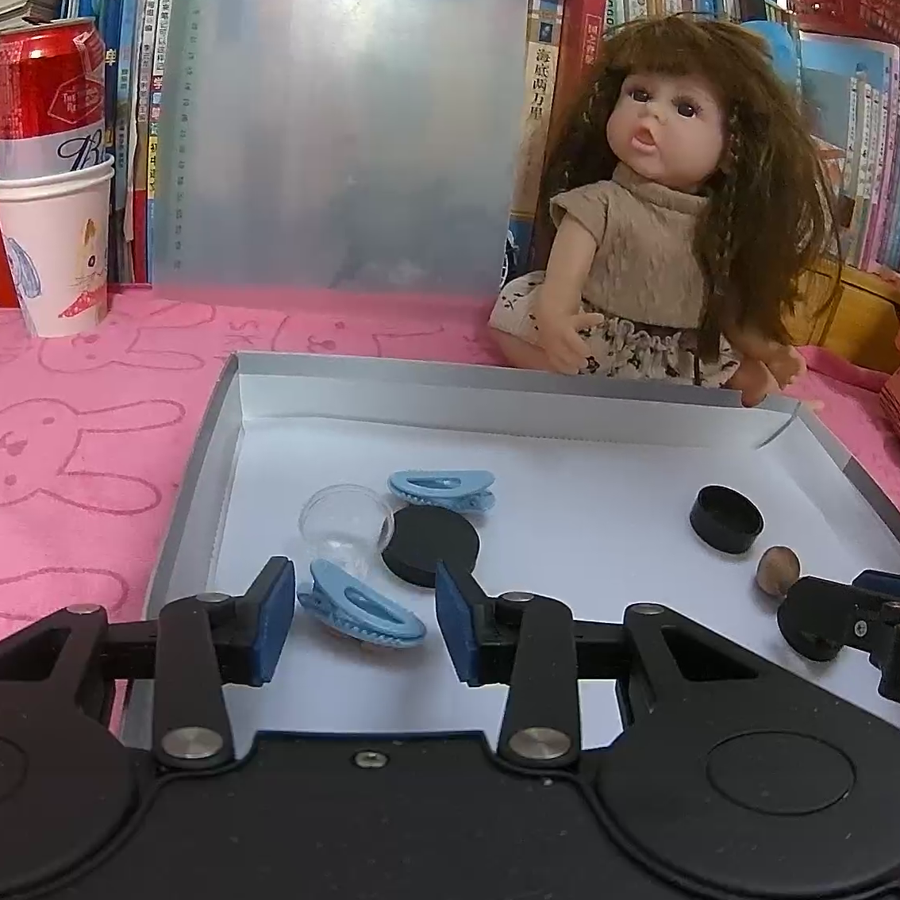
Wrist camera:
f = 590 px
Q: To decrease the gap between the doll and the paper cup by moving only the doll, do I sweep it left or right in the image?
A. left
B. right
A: A
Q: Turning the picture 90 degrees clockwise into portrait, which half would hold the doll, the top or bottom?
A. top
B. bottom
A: B
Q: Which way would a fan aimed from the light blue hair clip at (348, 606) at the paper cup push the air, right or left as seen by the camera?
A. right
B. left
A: B
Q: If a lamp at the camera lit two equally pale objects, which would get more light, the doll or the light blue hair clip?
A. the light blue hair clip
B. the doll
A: A
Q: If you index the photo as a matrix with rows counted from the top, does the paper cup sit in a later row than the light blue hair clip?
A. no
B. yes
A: A
